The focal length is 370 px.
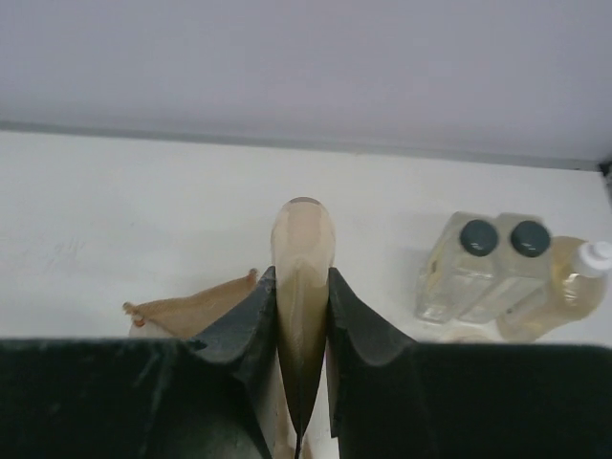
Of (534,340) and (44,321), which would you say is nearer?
(534,340)

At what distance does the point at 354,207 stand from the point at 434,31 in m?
0.263

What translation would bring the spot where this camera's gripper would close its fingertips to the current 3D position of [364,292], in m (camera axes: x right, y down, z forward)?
(0.081, 0.066, 0.371)

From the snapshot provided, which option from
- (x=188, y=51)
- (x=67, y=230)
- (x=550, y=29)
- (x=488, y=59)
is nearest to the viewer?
(x=550, y=29)

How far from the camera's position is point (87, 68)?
591mm

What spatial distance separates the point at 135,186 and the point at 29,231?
0.178 meters

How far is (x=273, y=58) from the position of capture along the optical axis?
0.535 m

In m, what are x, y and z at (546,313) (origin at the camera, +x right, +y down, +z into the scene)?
(0.252, 0.085, 0.388)

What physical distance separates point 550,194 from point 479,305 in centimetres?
27.9

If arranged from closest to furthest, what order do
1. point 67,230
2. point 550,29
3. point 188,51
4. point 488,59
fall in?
point 550,29, point 488,59, point 188,51, point 67,230

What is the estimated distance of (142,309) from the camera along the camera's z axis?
0.365 meters

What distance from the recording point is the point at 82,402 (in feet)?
0.102

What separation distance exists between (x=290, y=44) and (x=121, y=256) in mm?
398

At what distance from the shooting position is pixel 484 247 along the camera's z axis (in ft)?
1.161

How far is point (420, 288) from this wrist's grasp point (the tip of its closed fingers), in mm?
389

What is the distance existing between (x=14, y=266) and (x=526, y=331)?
0.723m

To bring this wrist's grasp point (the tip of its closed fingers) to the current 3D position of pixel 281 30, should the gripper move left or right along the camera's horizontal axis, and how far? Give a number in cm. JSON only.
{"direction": "left", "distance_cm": 3.3}

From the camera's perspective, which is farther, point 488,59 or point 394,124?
point 394,124

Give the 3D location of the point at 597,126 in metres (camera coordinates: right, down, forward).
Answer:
(0.443, -0.161, 0.563)

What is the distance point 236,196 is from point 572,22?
50.3 centimetres

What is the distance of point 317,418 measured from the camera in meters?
0.436

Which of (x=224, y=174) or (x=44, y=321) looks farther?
(x=224, y=174)

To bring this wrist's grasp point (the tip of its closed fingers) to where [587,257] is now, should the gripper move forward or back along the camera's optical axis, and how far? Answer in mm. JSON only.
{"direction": "forward", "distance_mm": 190}

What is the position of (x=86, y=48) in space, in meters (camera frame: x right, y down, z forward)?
(-0.336, -0.279, 0.559)

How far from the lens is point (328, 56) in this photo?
1.715ft

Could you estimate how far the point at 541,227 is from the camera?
35.6cm

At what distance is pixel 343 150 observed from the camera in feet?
2.126
